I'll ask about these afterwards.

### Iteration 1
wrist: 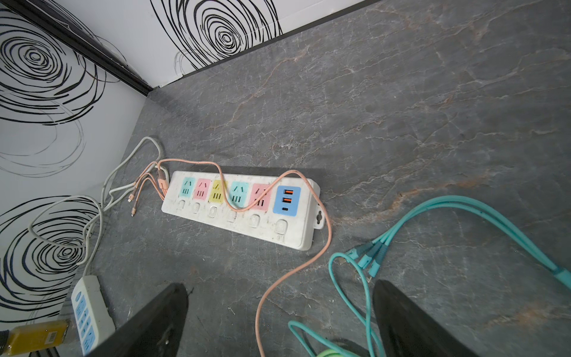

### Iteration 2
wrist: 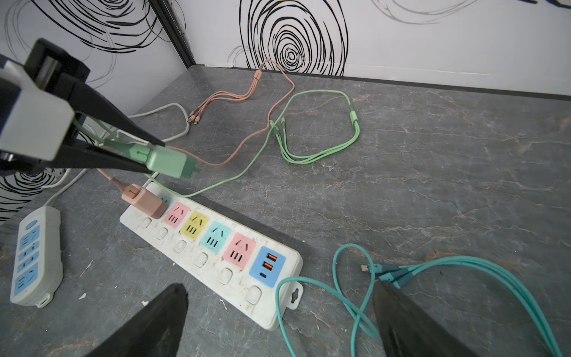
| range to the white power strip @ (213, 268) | 24.4 cm |
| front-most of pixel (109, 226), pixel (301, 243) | pixel (301, 243) |
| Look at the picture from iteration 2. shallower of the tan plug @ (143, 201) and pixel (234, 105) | the tan plug @ (143, 201) |
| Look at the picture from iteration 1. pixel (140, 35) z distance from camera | 55.6 cm |
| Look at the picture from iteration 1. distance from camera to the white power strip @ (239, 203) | 28.7 cm |
